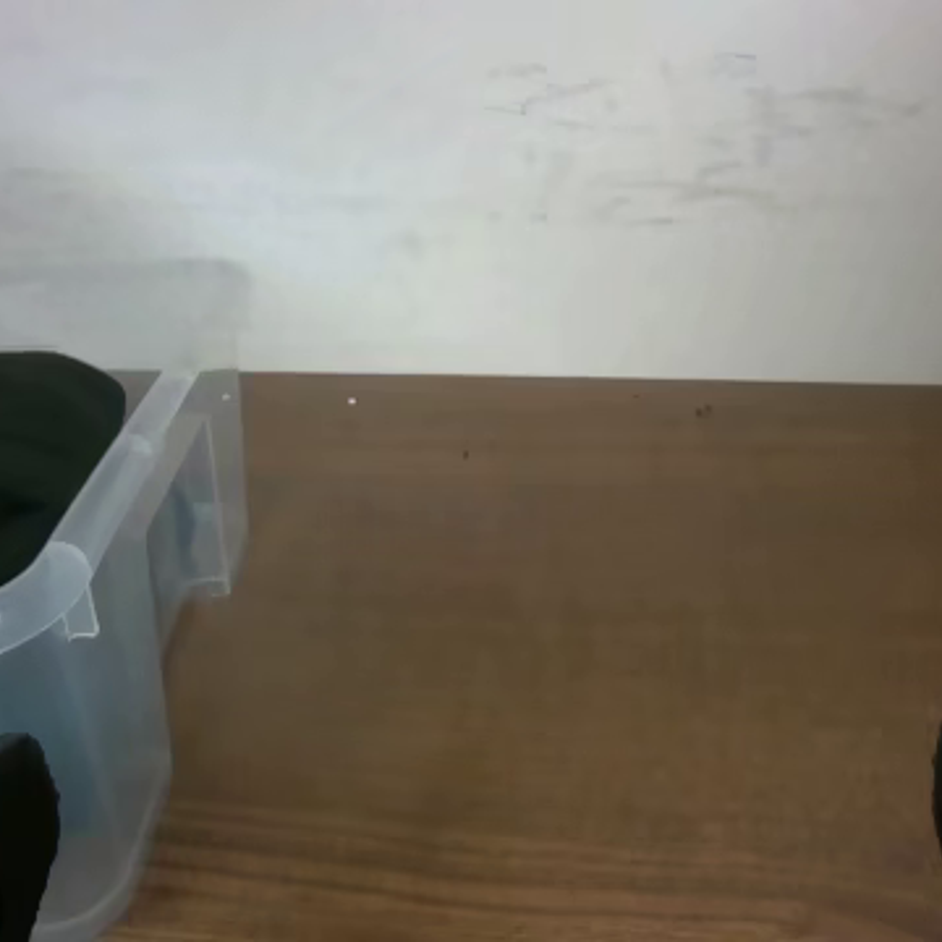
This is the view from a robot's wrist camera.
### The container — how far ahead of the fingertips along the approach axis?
3.3 inches.

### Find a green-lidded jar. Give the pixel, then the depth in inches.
Not in frame.

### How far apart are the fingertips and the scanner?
No scanner visible.

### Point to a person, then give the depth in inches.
Not in the image.

